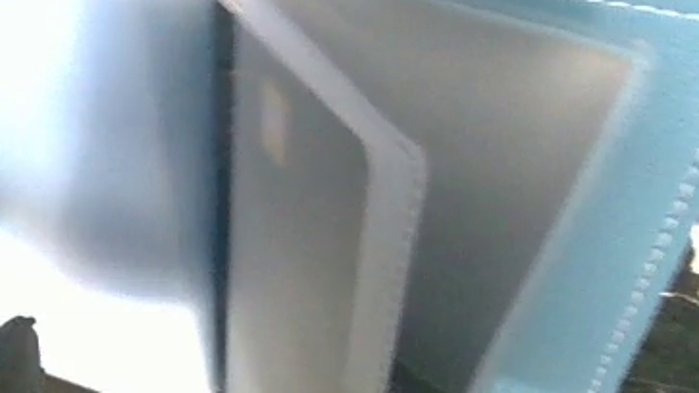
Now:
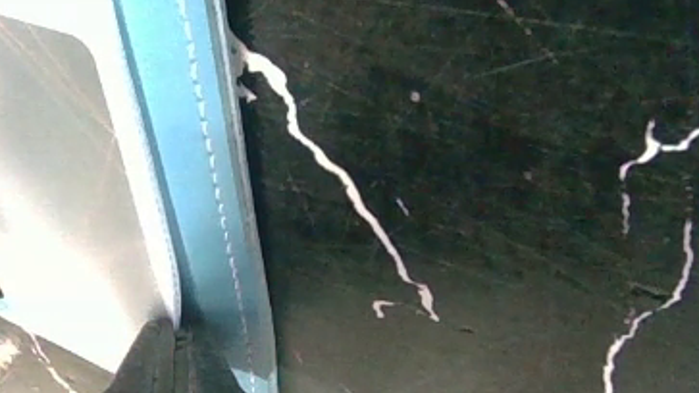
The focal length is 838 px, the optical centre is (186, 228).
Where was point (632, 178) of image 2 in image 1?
out of view
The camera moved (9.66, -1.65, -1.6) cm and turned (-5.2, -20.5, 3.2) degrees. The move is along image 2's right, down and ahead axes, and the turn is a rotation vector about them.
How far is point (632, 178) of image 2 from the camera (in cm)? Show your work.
Same point in image 1: out of view, so can't triangulate
Depth ≈ 8.5 cm
